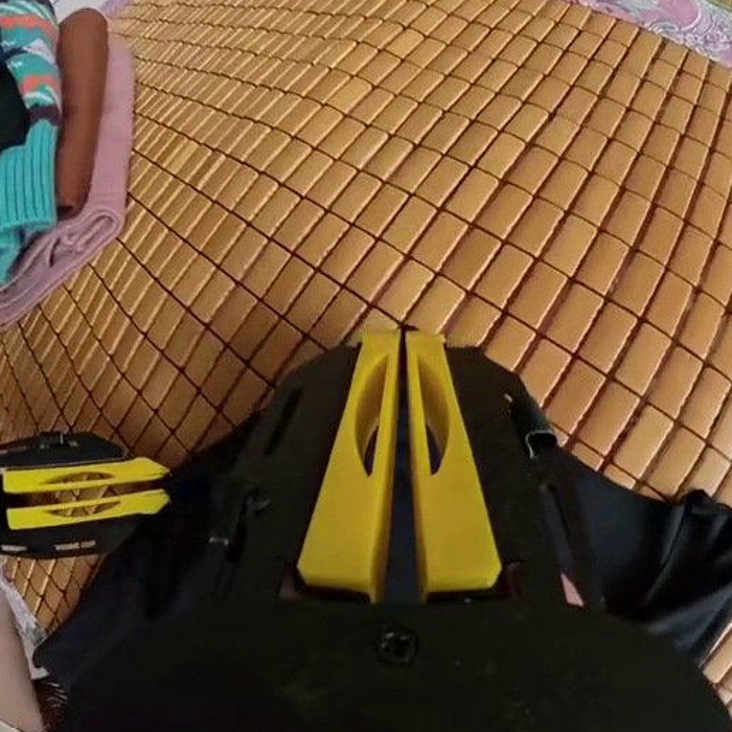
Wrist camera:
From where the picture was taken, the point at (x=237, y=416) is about 22.8cm away.
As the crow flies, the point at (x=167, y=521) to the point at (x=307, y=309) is 15.2cm.
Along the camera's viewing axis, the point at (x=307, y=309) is 22.6cm out.
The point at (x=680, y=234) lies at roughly 16.8cm from the camera.
